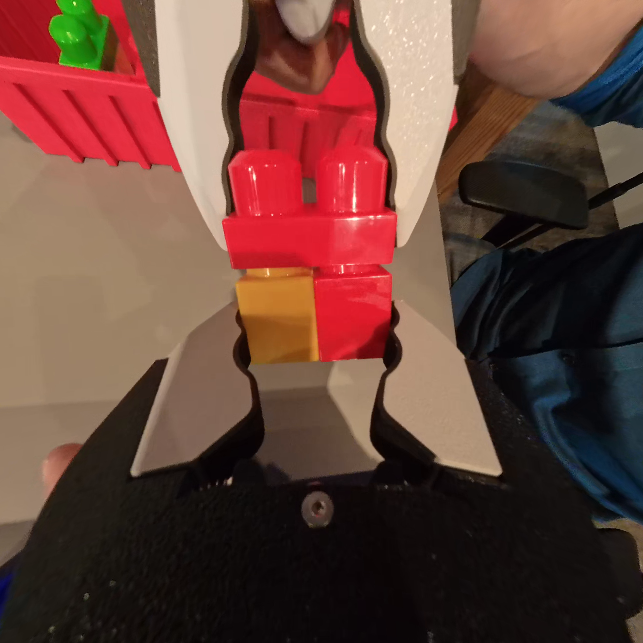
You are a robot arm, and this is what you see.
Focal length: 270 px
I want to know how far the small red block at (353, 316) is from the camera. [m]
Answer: about 0.113 meters
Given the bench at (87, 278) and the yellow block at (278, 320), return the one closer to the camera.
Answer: the yellow block
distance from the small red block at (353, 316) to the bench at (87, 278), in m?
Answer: about 0.287 meters
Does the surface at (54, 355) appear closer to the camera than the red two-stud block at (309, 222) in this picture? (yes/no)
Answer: no
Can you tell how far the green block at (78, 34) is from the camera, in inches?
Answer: about 8.8 inches
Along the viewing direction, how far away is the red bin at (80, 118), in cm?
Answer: about 23.5 centimeters
